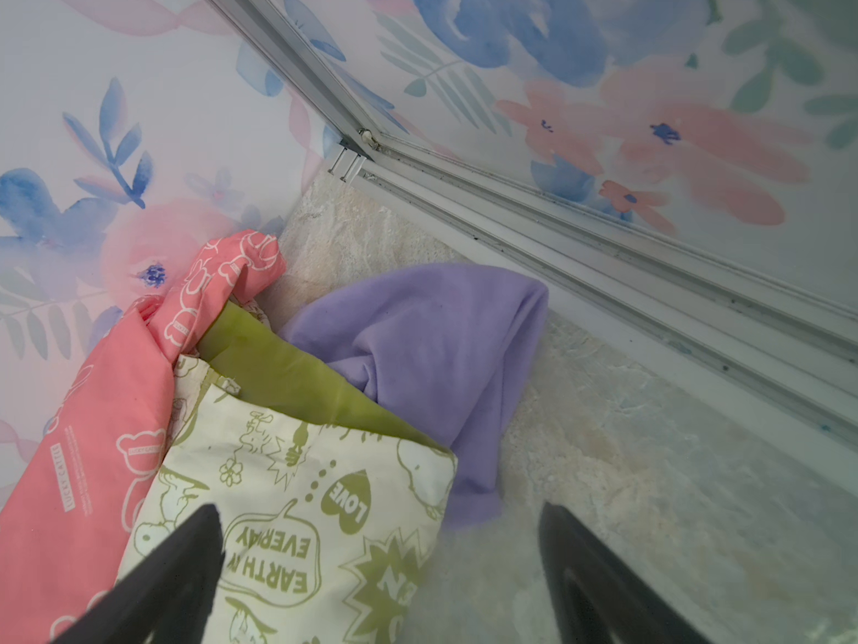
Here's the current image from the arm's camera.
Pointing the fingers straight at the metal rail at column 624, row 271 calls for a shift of one hundred sixty-one millimetres right and two millimetres up.
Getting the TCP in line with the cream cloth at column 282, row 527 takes forty-seven millimetres left and eighty millimetres down.
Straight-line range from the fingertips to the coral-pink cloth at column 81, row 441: two hundred fifty-three millimetres.
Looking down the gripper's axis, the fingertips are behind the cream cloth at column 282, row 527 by fifty-five millimetres.
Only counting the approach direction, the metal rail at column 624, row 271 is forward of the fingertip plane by one hundred sixty-four millimetres.
